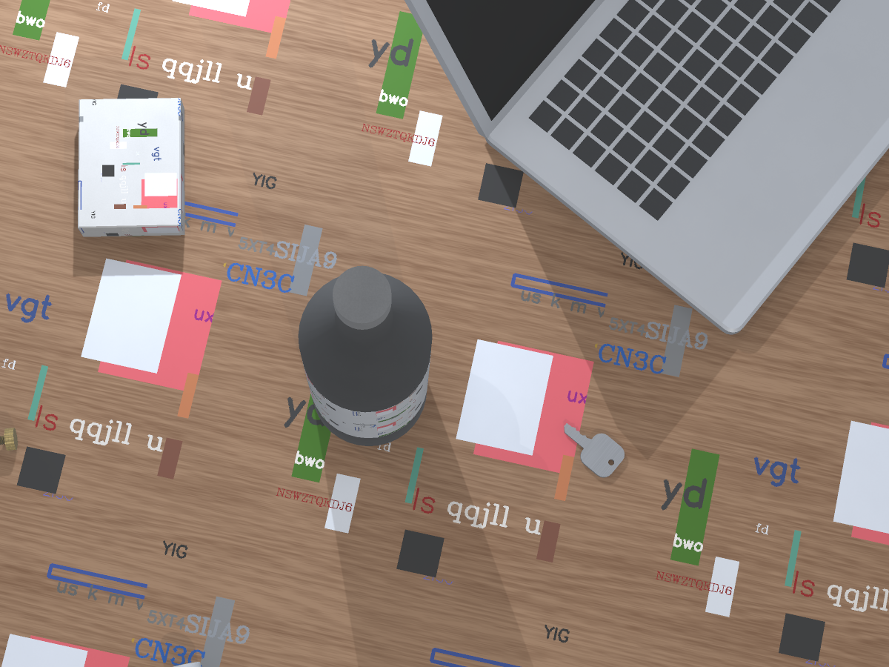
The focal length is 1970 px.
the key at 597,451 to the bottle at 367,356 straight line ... 0.3 m.
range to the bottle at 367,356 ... 1.1 m.
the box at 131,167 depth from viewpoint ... 1.3 m.
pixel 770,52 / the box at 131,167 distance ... 0.4 m.
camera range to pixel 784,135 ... 1.3 m.
